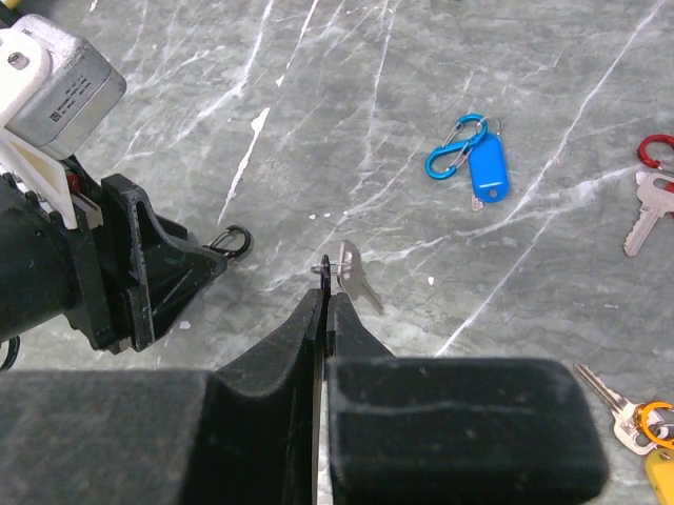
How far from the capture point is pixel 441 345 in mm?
256

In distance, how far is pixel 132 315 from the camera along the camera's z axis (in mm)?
215

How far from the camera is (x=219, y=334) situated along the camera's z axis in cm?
29.2

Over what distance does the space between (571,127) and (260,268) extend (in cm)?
22.8

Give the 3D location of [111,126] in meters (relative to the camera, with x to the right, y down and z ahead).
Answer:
(-0.203, -0.107, 0.357)

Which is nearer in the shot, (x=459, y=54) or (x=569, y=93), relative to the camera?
(x=569, y=93)

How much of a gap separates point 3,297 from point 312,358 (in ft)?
0.526

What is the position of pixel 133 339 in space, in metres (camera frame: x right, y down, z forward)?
(-0.115, 0.049, 0.223)

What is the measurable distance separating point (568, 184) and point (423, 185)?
3.52 inches

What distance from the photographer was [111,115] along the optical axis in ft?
1.179

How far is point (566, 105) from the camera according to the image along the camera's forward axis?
268 millimetres

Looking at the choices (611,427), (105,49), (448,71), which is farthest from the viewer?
(105,49)

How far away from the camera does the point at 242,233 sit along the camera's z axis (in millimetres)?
303

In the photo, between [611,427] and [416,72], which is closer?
[611,427]

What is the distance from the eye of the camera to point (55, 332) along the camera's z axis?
32.6 cm

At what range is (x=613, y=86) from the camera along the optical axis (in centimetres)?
26.4

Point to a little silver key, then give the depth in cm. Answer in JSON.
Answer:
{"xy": [358, 278], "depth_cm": 27.5}

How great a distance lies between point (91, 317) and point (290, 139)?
0.592 ft
